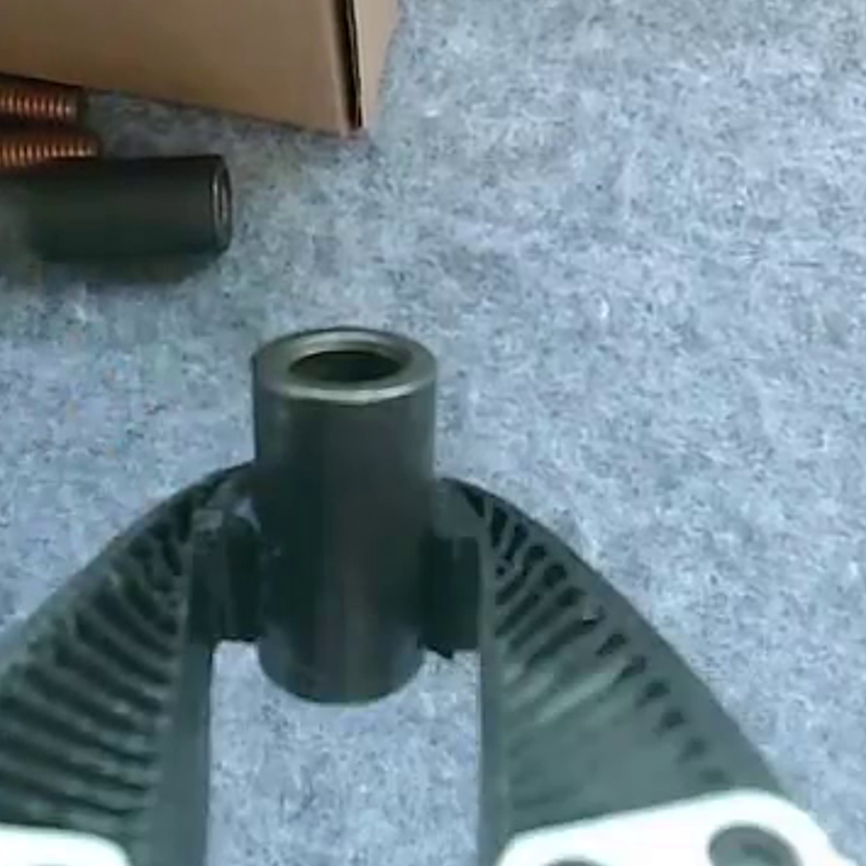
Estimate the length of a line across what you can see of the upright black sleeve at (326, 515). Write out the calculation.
True size ≈ 1.8 cm
Endpoints: (257, 515), (433, 515)
Apparent size = 433 - 257 = 176 px
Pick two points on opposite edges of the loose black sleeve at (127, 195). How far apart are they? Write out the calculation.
True size ≈ 1.8 cm
Endpoints: (127, 159), (129, 261)
Apparent size = √((129 - 127)² + (261 - 159)²) = 102 px
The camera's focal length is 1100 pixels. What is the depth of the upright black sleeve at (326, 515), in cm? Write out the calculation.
Distance = focal length × true size / apparent size = 1100 × 1.8 / 176 = 11.2 cm
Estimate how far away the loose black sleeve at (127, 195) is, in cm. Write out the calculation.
Distance = focal length × true size / apparent size = 1100 × 1.8 / 102 = 19.4 cm
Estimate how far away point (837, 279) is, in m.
0.210
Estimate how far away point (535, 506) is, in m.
0.197
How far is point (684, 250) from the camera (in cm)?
21.2
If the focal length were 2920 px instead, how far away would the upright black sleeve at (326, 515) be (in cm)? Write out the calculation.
Distance = focal length × true size / apparent size = 2920 × 1.8 / 176 = 29.9 cm
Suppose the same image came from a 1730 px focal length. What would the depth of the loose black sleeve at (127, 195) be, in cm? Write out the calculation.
Distance = focal length × true size / apparent size = 1730 × 1.8 / 102 = 30.5 cm
